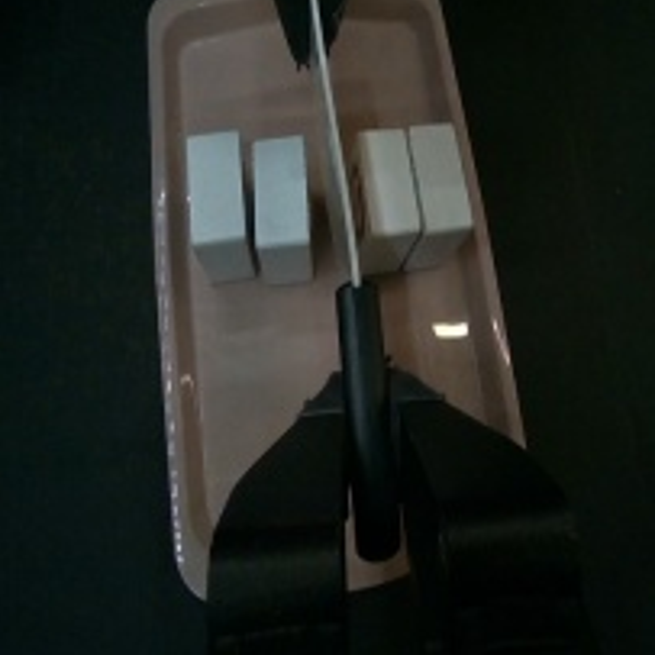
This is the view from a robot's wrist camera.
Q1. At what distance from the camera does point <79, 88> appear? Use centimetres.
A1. 23.9cm.

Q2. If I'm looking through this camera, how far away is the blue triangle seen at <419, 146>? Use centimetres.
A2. No blue triangle in this image.

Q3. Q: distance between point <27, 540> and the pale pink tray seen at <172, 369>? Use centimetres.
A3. 7.2cm.

